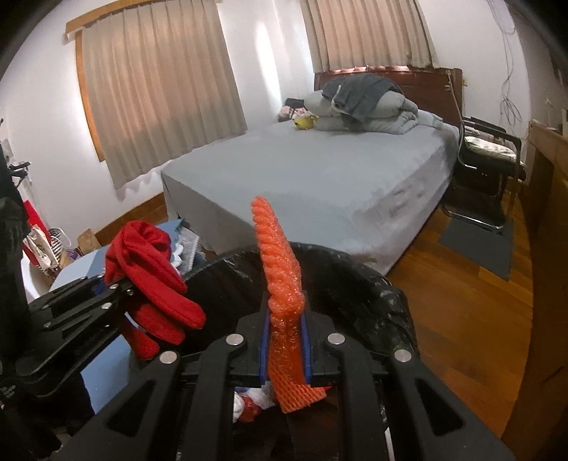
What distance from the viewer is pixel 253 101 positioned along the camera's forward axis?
230.3cm

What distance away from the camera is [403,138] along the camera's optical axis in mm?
979

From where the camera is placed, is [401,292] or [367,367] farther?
[401,292]

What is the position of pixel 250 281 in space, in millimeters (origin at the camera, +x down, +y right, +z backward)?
(63, -54, -336)

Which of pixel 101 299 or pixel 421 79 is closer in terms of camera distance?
pixel 101 299

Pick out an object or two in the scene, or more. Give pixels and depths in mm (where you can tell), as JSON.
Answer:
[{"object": "orange foam net", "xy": [280, 270]}, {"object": "black-lined bin", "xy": [355, 277], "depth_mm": 261}]

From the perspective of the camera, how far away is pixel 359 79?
0.988m

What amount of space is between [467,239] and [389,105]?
2.942 ft

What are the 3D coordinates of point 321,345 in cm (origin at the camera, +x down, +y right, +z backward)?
(4.0, 1.4, -7.6)

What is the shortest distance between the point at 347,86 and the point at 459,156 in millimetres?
785

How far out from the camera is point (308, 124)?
5.136ft

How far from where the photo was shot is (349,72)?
1814 mm

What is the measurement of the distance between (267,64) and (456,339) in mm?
3255

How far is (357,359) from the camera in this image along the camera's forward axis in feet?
0.209

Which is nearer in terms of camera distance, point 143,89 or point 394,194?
point 394,194

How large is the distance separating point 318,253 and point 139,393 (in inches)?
10.77

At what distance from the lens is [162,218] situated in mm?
1903

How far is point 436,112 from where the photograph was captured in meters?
1.364
